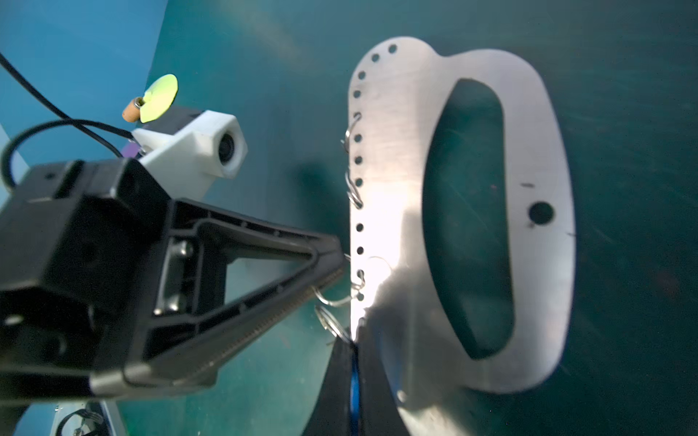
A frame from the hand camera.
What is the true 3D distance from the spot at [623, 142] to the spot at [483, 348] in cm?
Around 8.6 cm.
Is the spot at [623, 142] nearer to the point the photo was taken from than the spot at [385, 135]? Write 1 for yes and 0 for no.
1
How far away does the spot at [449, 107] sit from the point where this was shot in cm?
I'd say 12.1 cm.
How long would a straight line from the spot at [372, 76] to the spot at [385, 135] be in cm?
Close to 3.5 cm.
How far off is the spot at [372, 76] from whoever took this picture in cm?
The camera is 13.8 cm from the spot at [372, 76].
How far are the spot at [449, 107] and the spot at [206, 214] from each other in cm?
It comes to 12.4 cm.
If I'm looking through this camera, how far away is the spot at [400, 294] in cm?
About 11.1 cm from the camera.
